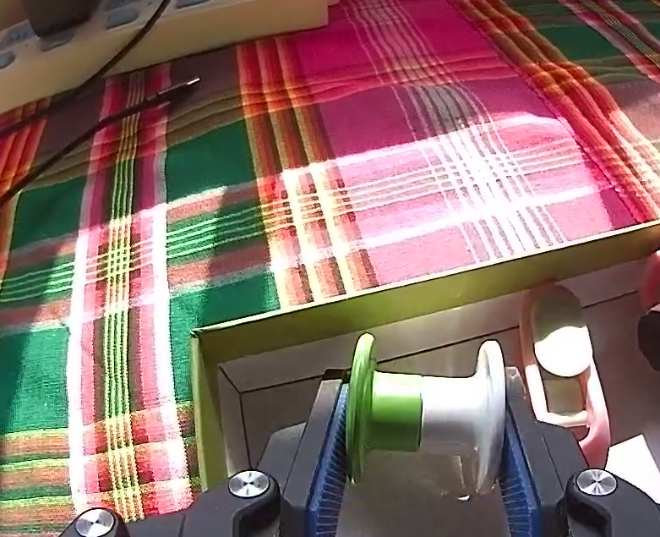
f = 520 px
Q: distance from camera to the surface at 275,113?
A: I'd say 20.9 centimetres.
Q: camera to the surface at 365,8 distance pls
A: About 26.6 centimetres from the camera.
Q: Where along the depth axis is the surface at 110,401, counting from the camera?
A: Its depth is about 14.5 centimetres.
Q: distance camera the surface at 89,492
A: The camera is 13.0 centimetres from the surface at 89,492.
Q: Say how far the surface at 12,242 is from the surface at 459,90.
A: The distance is about 20.2 centimetres.
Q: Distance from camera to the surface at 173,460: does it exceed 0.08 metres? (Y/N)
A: Y
